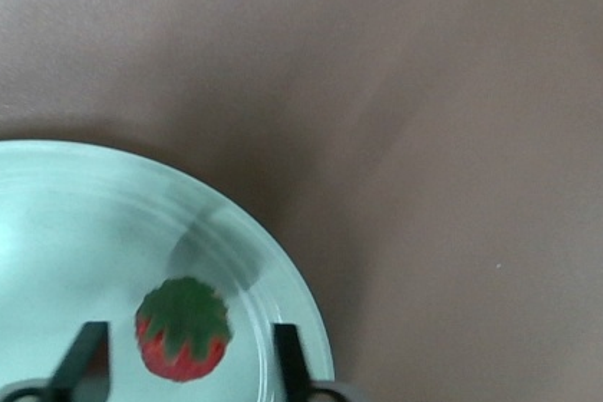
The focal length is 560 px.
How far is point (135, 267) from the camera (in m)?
0.193
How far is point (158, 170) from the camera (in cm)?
17.5
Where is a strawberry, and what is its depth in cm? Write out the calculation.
Location: (183, 326)
Edge pixels: (171, 278), (193, 378)
Apparent size = sqrt((193 - 171)^2 + (378 - 278)^2) = 102 px
True size ≈ 3.1 cm
Depth = focal length * true size / apparent size = 560 * 3.1 / 102 = 17.0 cm
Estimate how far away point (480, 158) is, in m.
0.216
